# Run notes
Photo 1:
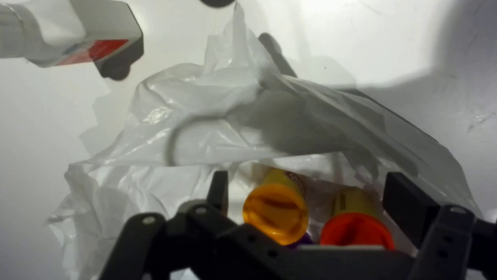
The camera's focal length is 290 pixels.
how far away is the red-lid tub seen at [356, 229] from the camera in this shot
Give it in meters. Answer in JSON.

{"answer_m": 0.210}

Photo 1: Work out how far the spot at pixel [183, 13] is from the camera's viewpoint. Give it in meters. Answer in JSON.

{"answer_m": 0.247}

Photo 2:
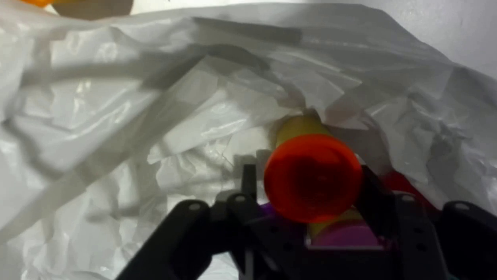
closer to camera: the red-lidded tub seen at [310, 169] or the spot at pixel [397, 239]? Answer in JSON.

{"answer": "spot at pixel [397, 239]"}

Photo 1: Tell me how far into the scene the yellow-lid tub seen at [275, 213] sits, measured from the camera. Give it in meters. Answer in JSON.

{"answer_m": 0.222}

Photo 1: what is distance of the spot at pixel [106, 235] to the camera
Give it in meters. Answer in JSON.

{"answer_m": 0.246}

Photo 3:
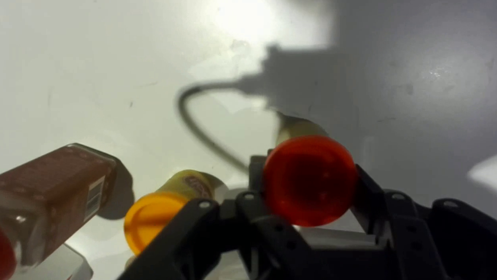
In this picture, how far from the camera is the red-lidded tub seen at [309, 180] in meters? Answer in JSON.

{"answer_m": 0.148}

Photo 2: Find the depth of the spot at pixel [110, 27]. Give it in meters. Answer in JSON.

{"answer_m": 0.109}

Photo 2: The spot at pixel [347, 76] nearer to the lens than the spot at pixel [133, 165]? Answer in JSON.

{"answer": true}

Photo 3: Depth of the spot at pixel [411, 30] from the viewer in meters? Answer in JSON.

{"answer_m": 0.176}

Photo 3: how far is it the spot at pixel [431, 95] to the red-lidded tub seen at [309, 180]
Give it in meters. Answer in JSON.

{"answer_m": 0.106}

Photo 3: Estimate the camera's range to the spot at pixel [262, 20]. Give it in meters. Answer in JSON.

{"answer_m": 0.185}

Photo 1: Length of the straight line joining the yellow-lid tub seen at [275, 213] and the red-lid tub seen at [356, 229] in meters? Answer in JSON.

{"answer_m": 0.059}

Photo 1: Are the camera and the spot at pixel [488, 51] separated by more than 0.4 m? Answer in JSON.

{"answer": false}

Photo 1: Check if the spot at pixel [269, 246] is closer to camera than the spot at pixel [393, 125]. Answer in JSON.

{"answer": true}

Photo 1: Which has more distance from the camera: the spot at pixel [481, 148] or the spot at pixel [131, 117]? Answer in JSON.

{"answer": "spot at pixel [481, 148]"}

